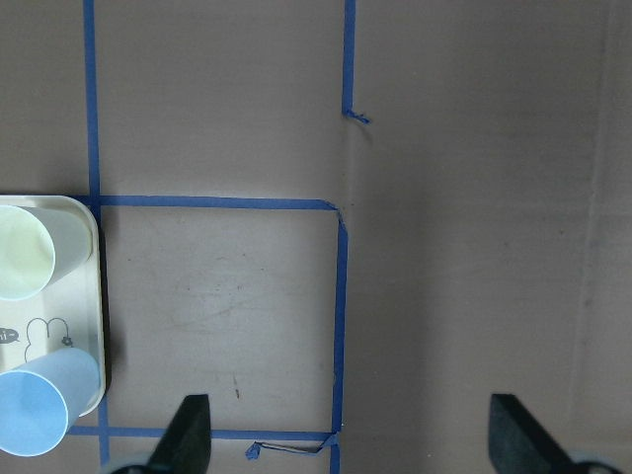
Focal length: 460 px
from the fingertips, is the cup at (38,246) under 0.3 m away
no
